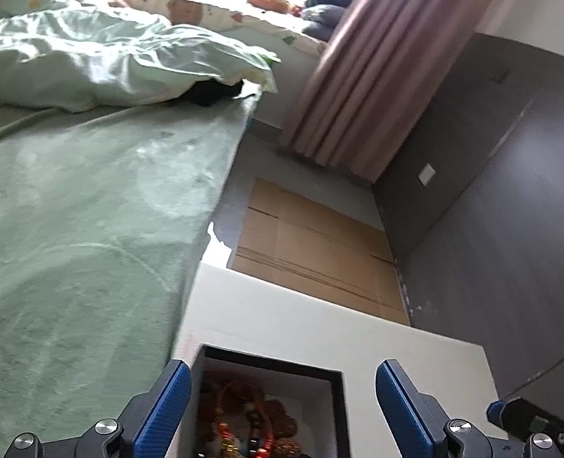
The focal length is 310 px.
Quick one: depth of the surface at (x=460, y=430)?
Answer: Approximately 6.1 centimeters
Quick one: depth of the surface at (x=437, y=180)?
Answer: Approximately 122.3 centimeters
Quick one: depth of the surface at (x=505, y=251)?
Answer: Approximately 76.6 centimeters
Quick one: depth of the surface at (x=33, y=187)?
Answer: Approximately 27.4 centimeters
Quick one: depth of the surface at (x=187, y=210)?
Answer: Approximately 36.5 centimeters
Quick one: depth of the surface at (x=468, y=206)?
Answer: Approximately 99.5 centimeters
